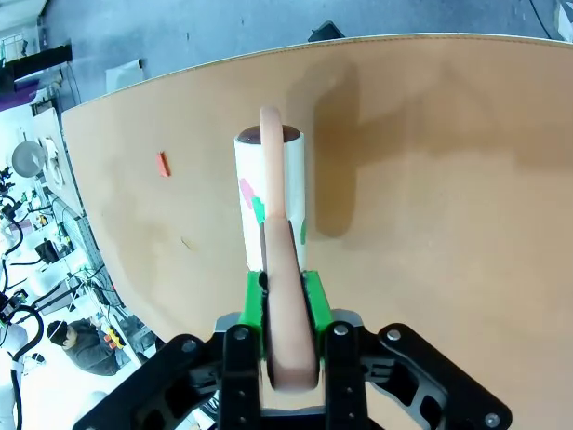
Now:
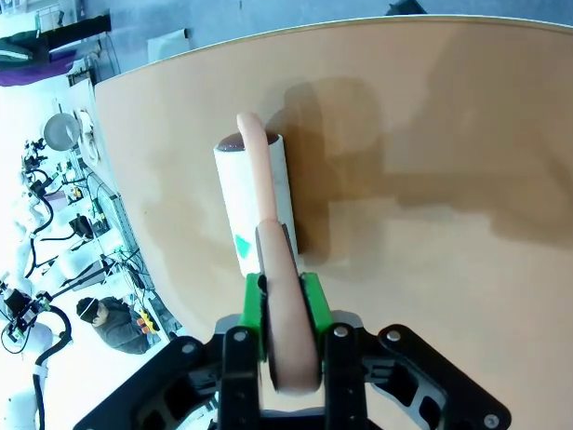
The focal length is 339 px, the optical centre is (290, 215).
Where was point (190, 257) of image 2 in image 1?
[137, 242]
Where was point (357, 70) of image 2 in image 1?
[203, 92]
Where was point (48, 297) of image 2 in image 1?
[24, 294]
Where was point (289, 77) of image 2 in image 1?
[177, 100]
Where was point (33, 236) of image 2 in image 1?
[4, 257]
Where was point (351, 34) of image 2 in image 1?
[199, 73]
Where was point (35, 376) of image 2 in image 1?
[13, 371]
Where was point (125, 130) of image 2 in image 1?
[86, 147]
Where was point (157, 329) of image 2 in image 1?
[124, 344]
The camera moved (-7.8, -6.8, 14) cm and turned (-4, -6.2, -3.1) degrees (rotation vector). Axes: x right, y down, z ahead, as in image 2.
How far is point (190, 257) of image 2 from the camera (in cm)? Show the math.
Same point in image 1: (137, 242)
Lens distortion: too large to triangulate
Estimated depth ≈ 49.2 cm
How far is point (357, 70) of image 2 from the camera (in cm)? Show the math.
Same point in image 1: (203, 92)
Lens distortion: too large to triangulate
Estimated depth ≈ 16.1 cm
